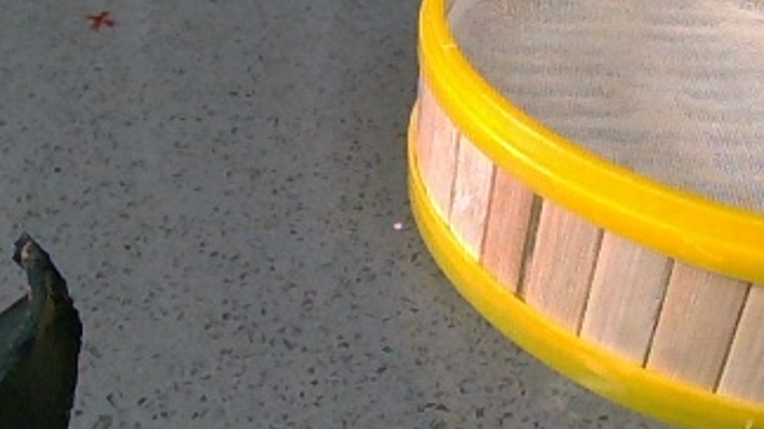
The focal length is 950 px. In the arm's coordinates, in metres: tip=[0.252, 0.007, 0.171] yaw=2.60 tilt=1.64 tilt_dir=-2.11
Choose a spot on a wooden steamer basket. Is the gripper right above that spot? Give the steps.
Wooden steamer basket: at (701, 312)
Where the gripper would land: below the image
Gap right in the image ≈ 0.068 m
Gap up in the image ≈ 0.095 m
Image right, in the arm's axes = (cos(yaw), sin(yaw)) = (cos(2.60), sin(2.60)) = (-0.857, 0.516)
Image up, in the arm's axes = (-sin(yaw), cos(yaw)) = (-0.516, -0.857)
Move = gap right · image right + gap up · image up = 0.068 · (-0.857, 0.516) + 0.095 · (-0.516, -0.857) = (-0.107, -0.046) m
Target = tip + move = (0.252, 0.007) + (-0.107, -0.046) = (0.145, -0.039) m
Distance to move = √((-0.107)² + (-0.046)²) = 0.116 m
Lined up (within 0.02 m)? 0.116 ≥ 0.02, so no
